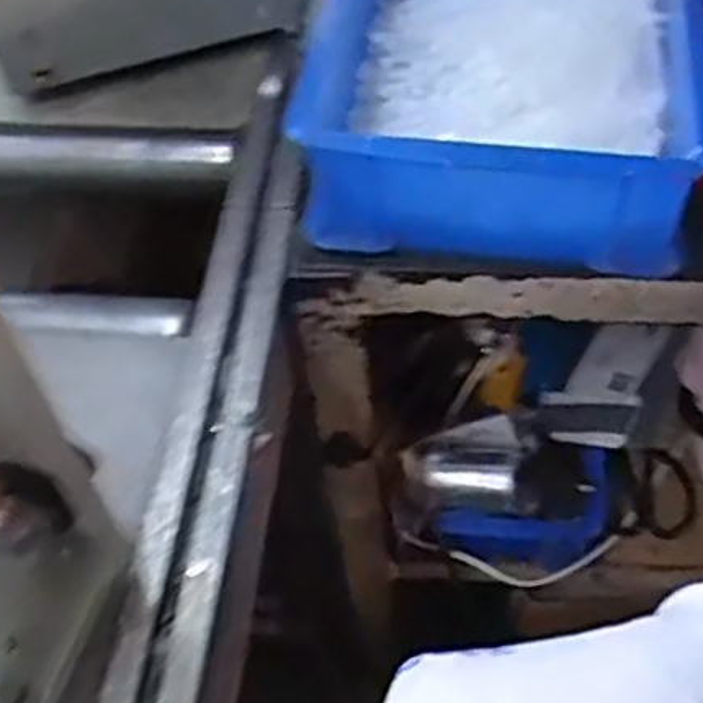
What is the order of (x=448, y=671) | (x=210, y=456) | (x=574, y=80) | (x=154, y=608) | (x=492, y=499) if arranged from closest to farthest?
1. (x=448, y=671)
2. (x=154, y=608)
3. (x=210, y=456)
4. (x=574, y=80)
5. (x=492, y=499)

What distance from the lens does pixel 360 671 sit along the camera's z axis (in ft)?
3.62

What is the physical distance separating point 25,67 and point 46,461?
34.1cm

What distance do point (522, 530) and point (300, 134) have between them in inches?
16.48

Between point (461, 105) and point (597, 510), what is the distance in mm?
374

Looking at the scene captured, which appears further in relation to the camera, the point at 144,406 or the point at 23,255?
the point at 23,255

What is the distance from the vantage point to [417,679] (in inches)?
10.12

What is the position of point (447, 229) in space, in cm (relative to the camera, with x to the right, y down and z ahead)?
(4.9, -6.3, 48.6)

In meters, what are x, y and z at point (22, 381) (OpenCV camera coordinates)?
(-0.108, 0.010, 0.321)

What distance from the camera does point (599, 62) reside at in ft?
1.75

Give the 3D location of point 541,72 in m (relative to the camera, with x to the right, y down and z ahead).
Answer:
(0.107, -0.157, 0.527)

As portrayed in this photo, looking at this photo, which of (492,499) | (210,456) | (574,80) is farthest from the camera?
(492,499)

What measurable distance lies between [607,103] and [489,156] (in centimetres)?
11.2

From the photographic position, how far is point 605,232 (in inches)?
18.68

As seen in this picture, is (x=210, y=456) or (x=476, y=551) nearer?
(x=210, y=456)

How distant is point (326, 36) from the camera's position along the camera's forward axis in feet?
1.80

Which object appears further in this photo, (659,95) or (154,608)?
(659,95)

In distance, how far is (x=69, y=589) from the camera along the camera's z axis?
400 millimetres

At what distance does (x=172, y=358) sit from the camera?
1.693 ft

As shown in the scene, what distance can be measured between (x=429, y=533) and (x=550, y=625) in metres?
0.26

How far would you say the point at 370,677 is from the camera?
1104 mm

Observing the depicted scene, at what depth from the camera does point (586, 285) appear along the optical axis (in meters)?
0.51

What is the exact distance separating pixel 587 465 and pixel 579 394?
0.255 ft
